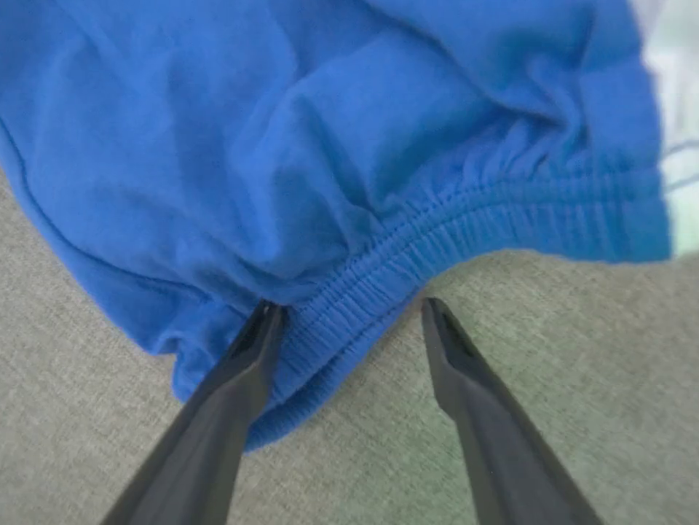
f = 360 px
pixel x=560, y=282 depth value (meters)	0.111
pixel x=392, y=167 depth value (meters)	0.096
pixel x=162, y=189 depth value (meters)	0.098
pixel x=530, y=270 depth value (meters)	0.111
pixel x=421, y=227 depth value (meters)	0.097
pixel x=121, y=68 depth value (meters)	0.107
